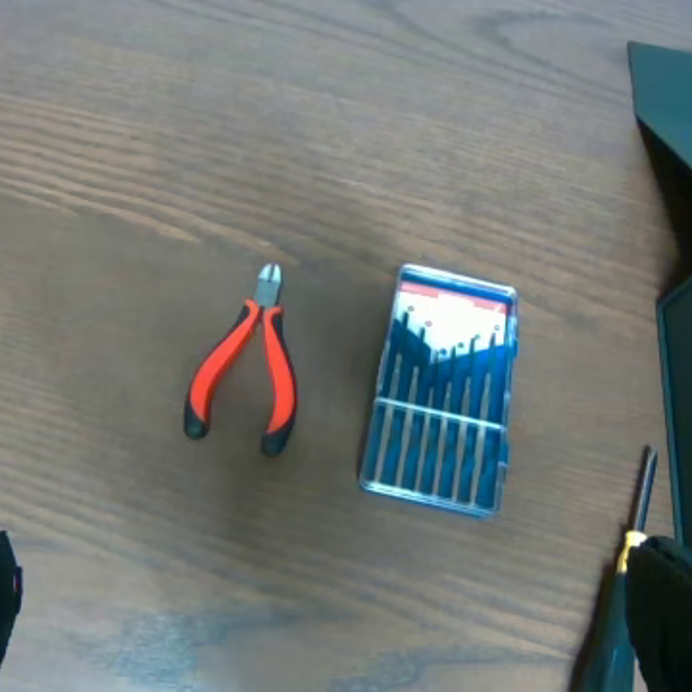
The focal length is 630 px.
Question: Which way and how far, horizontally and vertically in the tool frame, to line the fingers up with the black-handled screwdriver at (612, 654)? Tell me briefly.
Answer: It's 135 millimeters to the right and 183 millimeters down.

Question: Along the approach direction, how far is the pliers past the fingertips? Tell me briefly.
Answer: 251 millimeters ahead.

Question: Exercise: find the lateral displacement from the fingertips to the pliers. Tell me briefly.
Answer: 34 millimeters to the left, more or less.

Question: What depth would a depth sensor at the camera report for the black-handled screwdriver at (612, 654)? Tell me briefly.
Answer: It's 289 millimeters away.

